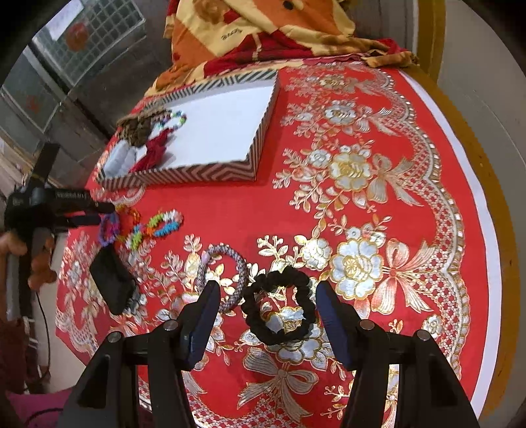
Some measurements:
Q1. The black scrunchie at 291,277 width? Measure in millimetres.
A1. 57 mm

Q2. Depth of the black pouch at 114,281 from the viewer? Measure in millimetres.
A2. 192 mm

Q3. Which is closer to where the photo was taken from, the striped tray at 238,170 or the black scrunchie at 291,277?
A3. the black scrunchie

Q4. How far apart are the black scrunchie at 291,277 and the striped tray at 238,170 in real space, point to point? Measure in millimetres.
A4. 120 mm

